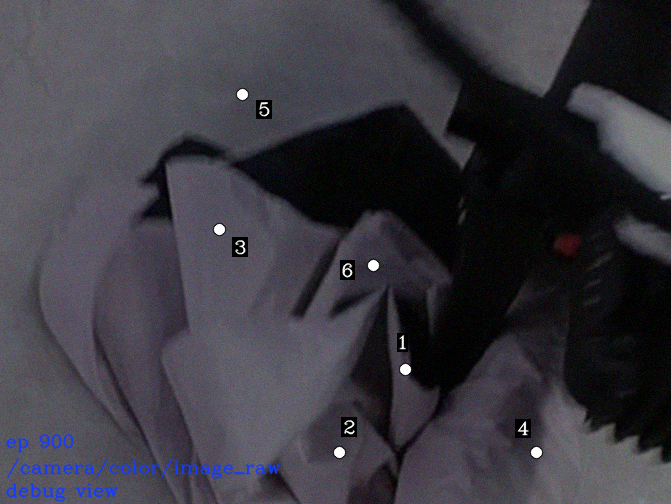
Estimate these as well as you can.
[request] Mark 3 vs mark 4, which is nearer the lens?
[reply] mark 4
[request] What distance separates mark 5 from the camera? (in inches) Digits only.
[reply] 15.2
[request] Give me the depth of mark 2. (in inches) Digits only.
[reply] 7.3
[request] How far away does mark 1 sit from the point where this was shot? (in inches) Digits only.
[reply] 7.8
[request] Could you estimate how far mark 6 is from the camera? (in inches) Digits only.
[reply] 8.7
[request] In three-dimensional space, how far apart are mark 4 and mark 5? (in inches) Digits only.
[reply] 10.6
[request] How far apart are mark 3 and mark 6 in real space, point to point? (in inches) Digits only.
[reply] 2.0
